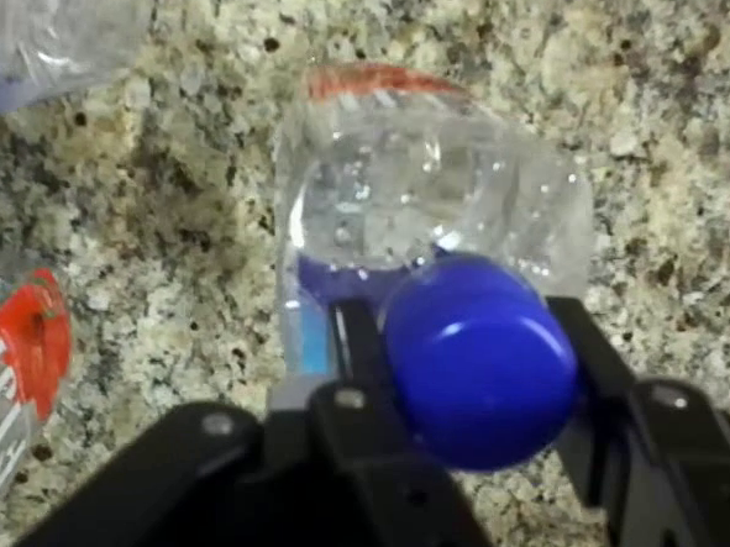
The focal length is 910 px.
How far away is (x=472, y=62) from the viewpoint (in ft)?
1.078

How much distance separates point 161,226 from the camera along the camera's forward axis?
0.337 m

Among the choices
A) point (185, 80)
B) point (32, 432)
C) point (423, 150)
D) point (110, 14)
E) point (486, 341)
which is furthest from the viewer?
point (185, 80)

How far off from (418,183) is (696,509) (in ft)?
0.389

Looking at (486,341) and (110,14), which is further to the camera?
(110,14)

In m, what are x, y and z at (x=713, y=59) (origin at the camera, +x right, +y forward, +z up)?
(0.124, 0.334, 0.076)

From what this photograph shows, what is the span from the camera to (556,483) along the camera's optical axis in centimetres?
37.7

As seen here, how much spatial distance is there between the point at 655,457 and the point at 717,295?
0.874 ft

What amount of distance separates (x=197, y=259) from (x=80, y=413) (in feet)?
0.263

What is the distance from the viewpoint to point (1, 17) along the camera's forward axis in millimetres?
183

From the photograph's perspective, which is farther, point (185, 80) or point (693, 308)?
point (693, 308)

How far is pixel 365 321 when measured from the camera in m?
0.156

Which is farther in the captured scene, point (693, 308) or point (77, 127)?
point (693, 308)

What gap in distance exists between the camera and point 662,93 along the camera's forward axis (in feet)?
1.103

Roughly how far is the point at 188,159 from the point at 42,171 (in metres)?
0.054

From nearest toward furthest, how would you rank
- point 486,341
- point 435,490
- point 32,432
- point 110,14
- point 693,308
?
1. point 435,490
2. point 486,341
3. point 110,14
4. point 32,432
5. point 693,308

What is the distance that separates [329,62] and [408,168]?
0.131 meters

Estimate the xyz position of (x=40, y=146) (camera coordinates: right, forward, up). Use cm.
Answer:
(-12.0, 32.6, 4.7)

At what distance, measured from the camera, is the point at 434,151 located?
208mm

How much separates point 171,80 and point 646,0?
0.171 meters

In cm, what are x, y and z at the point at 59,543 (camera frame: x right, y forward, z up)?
(-3.2, 9.4, -2.9)

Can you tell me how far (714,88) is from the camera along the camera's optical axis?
337 millimetres

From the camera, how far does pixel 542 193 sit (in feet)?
0.667
